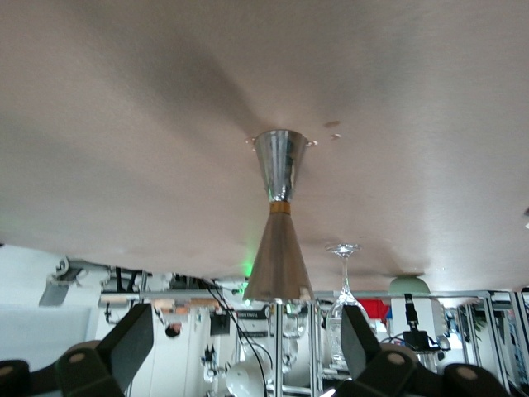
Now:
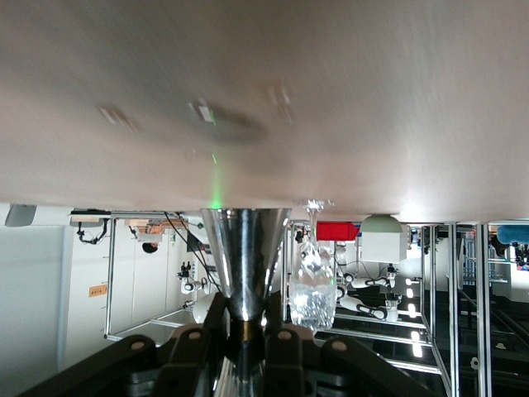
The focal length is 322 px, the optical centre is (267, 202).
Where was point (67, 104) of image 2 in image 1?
[232, 135]
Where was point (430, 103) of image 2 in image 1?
[402, 127]
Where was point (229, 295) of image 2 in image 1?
moved
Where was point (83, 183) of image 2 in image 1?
[174, 218]
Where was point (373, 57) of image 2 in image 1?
[371, 104]
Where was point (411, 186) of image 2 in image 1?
[418, 213]
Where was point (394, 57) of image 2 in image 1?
[380, 103]
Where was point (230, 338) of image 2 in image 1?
moved
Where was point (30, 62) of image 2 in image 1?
[237, 112]
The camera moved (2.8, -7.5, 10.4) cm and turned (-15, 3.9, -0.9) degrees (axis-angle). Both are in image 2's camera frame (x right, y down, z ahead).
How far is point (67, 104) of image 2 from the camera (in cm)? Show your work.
Match in image 1: (232, 135)
Lens distortion: small
With the camera's turn undone = (232, 135) rotated by (15, -3.9, 0.9) degrees = (207, 38)
Disparity in x = 207 - 67 = 140 px
Pixels from centre = 207 - 267 = -60 px
Depth = (focal length * move right - pixels from centre * move ahead) / disparity = (322 * 2.8 - (-60) * 10.4) / 140 = (901.6 - (-624)) / 140 = 1525.6 / 140 = 10.9 cm
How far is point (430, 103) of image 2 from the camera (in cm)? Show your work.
Match in image 1: (402, 127)
Lens distortion: small
With the camera's turn undone = (402, 127) rotated by (15, -3.9, 0.9) degrees = (391, 36)
Disparity in y = 36 - 103 = -67 px
Pixels from centre = 36 - 202 = -166 px
Depth = (focal length * move down - pixels from centre * move ahead) / disparity = (322 * (-7.5) - (-166) * 10.4) / (-67) = (-2415 - (-1726.4)) / (-67) = -688.6 / (-67) = 10.3 cm
